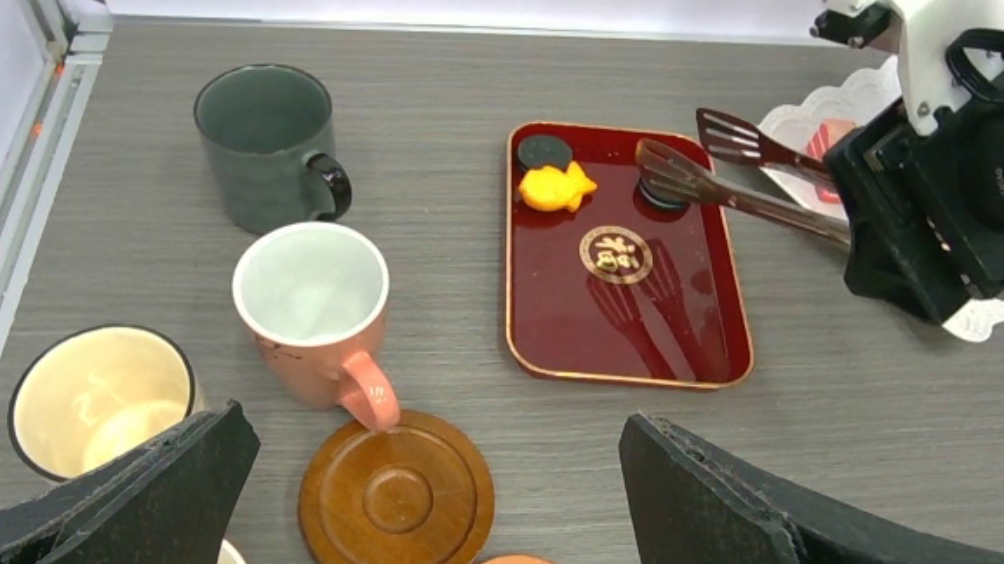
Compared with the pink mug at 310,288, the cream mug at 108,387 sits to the left in the photo.
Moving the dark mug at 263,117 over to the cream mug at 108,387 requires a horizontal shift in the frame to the left.
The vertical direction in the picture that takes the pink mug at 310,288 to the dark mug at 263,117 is up.
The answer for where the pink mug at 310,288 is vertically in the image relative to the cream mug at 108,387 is up.
